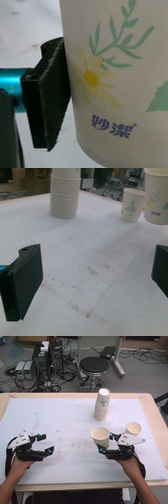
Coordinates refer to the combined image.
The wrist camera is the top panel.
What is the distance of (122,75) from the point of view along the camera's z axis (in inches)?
2.53

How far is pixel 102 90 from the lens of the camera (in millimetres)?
71

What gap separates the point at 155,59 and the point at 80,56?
0.02 m

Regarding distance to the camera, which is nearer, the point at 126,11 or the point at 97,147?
the point at 126,11

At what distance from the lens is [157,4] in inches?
2.05

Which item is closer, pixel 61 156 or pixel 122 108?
pixel 122 108

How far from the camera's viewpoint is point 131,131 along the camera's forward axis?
7.6 centimetres

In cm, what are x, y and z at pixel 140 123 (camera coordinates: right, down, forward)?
(1.8, 1.2, 7.4)

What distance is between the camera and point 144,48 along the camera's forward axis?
0.06m

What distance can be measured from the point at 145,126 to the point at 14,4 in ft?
1.14

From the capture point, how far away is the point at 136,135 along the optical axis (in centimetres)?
7.7

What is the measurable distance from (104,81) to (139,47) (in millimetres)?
15

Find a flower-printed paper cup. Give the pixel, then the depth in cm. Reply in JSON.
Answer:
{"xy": [144, 45], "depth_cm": 5.8}

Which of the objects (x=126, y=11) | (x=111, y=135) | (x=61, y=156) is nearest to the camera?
(x=126, y=11)

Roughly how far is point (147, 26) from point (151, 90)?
0.02 m

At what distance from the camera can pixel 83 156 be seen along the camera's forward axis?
0.600ft

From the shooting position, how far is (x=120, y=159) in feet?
0.28

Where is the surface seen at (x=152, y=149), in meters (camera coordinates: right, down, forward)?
(0.024, 0.023, 0.081)
